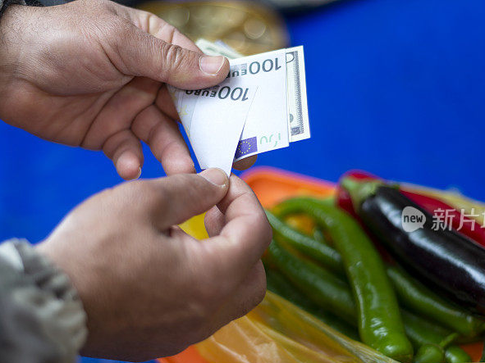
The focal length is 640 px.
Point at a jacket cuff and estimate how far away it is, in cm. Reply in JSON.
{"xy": [52, 287], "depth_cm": 36.3}
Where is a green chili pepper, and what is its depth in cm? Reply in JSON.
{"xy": [360, 278], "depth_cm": 57.9}
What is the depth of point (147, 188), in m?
0.412
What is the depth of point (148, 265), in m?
0.398
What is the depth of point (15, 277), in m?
0.349
